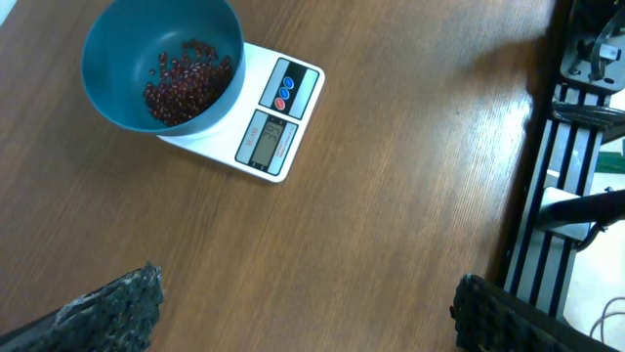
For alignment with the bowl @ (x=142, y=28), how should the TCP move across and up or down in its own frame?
Go 7.7 inches left and 2.6 inches up.

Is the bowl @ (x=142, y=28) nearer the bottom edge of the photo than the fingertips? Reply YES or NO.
NO.

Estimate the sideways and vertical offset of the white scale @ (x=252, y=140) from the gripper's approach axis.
It's 2.8 inches left and 2.1 inches down.

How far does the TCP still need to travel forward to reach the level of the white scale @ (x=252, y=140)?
It's 11.2 inches.

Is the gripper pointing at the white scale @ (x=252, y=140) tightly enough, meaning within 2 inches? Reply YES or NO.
NO.

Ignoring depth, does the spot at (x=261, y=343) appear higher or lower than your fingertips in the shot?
In the shot, the spot at (x=261, y=343) appears lower than the fingertips.

